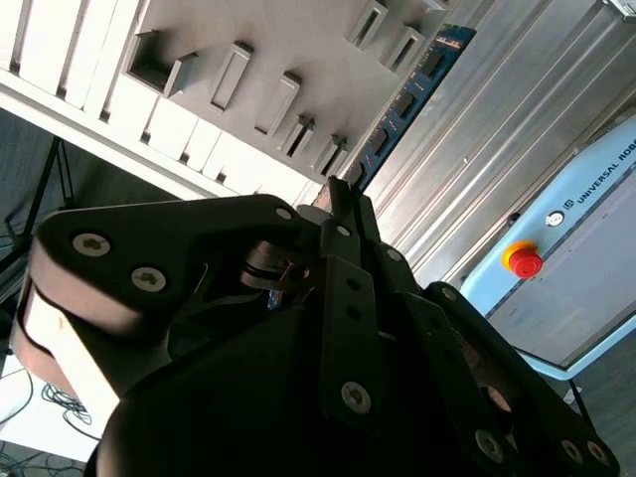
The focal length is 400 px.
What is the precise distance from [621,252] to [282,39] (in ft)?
1.33

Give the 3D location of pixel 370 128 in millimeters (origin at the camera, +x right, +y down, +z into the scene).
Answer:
(50, -99, 367)

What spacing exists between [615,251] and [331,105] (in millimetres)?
335

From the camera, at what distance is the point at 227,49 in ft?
1.08

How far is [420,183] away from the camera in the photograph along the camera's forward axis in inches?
15.75

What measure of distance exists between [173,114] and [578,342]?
1.723 ft

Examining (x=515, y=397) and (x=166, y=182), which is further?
(x=166, y=182)

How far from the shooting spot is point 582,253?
1.337ft

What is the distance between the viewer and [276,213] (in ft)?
0.38

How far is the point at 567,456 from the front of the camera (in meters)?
0.08

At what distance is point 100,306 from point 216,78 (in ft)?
0.99

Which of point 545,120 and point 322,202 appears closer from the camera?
point 322,202

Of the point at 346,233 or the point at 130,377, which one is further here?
the point at 346,233

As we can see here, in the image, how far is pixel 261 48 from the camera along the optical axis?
0.33 metres

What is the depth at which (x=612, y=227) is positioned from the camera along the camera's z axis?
39.3 cm

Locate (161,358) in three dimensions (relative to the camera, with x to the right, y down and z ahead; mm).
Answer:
(-29, 23, 74)

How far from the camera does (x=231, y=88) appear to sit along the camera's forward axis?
0.34m

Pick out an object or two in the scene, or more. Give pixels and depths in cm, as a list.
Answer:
- ribbed metal table (497, 130): 37.2 cm
